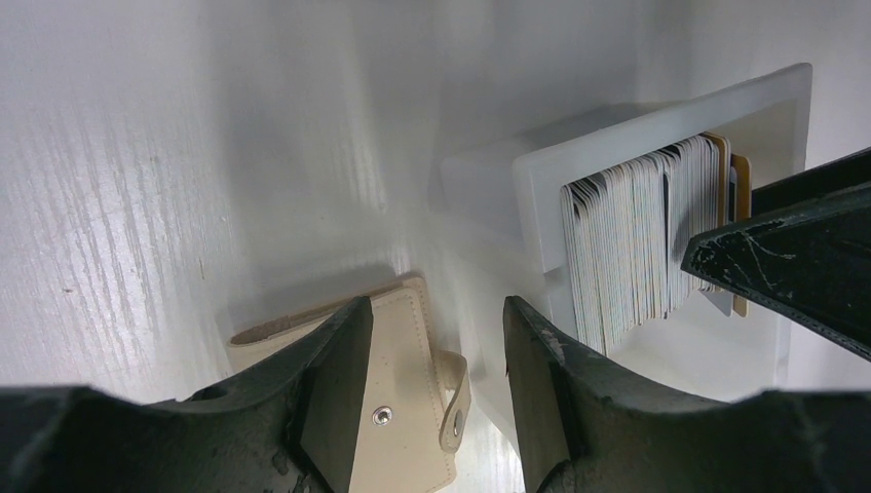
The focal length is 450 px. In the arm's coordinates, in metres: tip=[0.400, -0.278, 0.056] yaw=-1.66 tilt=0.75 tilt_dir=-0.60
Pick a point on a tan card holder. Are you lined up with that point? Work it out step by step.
Tan card holder: at (412, 420)
Where the gripper would land if lowered vertically: (394, 270)
Offset right in the picture ~ 0.001 m
Offset up in the picture ~ -0.063 m
Picture right, in the arm's axes = (cos(yaw), sin(yaw)) = (cos(-1.66), sin(-1.66)) = (-0.089, -0.996)
Picture up, in the arm's axes = (-sin(yaw), cos(yaw)) = (0.996, -0.089)
Move = offset right * picture right + offset up * picture up = 0.001 * (-0.089, -0.996) + (-0.063) * (0.996, -0.089) = (-0.063, 0.005) m
New position = tip + move = (0.400, -0.278) + (-0.063, 0.005) = (0.337, -0.273) m
Distance to move = sqrt((-0.063)**2 + 0.005**2) = 0.063 m
Lined up (within 0.02 m)? 0.063 >= 0.02, so no
